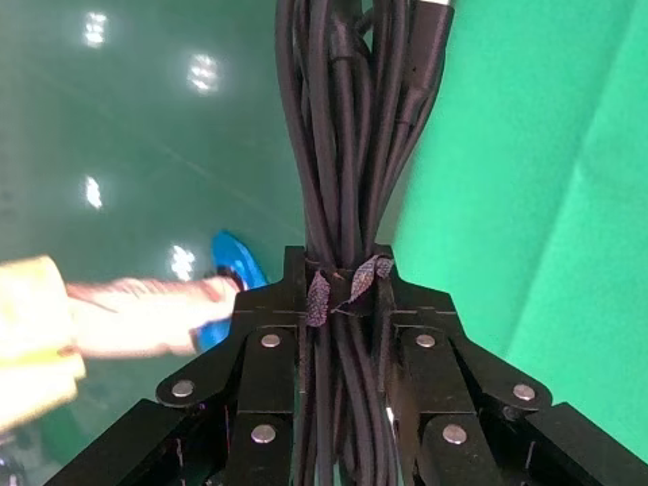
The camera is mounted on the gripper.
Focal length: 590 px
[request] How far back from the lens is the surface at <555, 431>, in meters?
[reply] Roughly 0.099 m.
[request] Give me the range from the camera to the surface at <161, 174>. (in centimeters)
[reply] Somewhere near 68.4 cm.
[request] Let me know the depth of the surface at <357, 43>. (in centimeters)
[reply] It's roughly 14.0 cm from the lens.
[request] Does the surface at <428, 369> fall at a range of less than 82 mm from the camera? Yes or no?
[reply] No.
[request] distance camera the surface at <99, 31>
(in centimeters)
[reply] Somewhere near 69.9 cm.
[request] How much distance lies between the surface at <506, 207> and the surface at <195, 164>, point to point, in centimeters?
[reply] Around 35.6 cm, point to point.
